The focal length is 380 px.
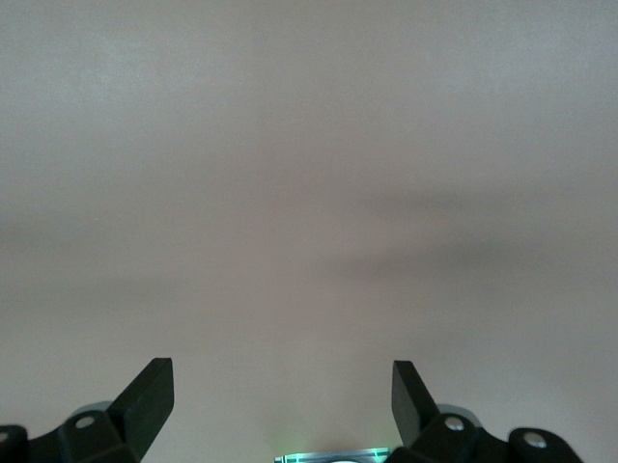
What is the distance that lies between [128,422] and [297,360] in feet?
1.537

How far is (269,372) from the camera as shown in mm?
567

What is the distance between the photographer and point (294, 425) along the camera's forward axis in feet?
1.957

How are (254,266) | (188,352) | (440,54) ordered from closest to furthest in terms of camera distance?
(440,54), (254,266), (188,352)

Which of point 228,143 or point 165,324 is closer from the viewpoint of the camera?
point 228,143

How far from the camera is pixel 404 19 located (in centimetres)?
43.9

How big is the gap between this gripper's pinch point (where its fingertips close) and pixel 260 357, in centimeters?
42.0

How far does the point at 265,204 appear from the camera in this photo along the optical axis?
49.4 cm

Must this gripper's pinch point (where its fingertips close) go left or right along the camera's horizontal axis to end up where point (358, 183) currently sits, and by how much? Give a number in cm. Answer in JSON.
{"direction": "right", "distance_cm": 7.3}

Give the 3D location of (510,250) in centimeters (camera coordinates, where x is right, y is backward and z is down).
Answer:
(28.1, -52.4, 2.4)

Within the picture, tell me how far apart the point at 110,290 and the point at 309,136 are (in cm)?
34.7

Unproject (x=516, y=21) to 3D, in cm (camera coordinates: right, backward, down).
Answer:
(24.6, -44.4, -25.4)

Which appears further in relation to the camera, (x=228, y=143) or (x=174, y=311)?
(x=174, y=311)

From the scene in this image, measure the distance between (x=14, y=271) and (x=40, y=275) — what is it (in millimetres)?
32

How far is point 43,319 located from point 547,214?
28.46 inches

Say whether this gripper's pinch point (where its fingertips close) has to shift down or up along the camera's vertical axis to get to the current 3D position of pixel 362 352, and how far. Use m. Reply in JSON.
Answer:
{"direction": "down", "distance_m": 0.121}

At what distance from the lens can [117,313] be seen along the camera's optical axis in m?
0.529

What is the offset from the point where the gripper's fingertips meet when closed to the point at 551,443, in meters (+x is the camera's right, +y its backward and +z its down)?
(0.071, 0.071, -0.007)

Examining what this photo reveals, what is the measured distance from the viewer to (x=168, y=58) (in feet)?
1.440

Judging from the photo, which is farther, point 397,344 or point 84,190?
point 397,344

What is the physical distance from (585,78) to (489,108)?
125mm

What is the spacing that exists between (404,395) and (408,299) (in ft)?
1.405

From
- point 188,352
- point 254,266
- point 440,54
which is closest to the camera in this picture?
point 440,54

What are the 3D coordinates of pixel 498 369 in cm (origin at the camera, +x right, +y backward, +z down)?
(29.2, -57.8, 21.4)

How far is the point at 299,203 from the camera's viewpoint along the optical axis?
0.495 m

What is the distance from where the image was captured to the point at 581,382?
1.930ft

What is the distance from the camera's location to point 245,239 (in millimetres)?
506
